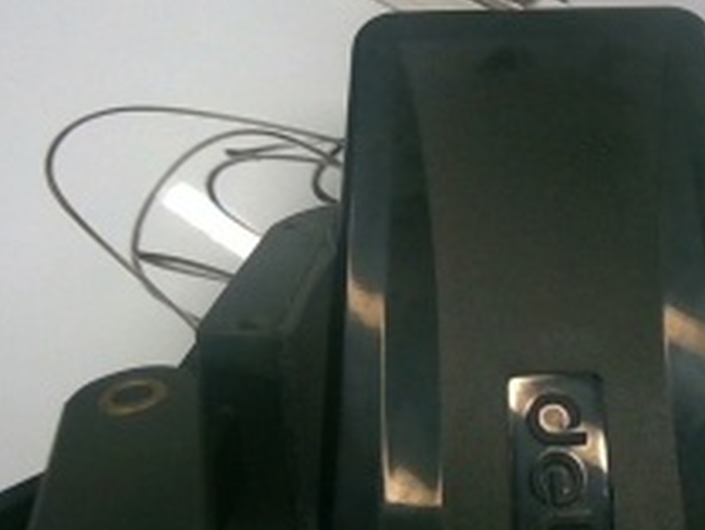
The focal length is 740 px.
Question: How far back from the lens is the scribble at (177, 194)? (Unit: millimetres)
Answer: 130 millimetres

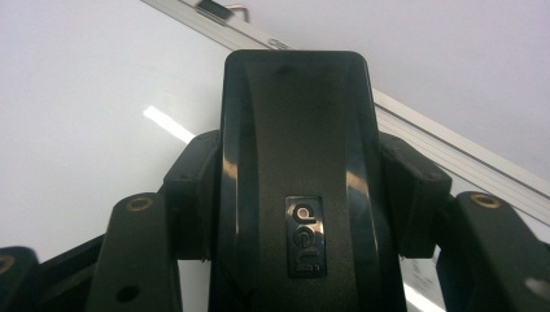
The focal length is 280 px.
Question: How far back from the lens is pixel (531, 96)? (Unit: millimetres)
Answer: 143 millimetres

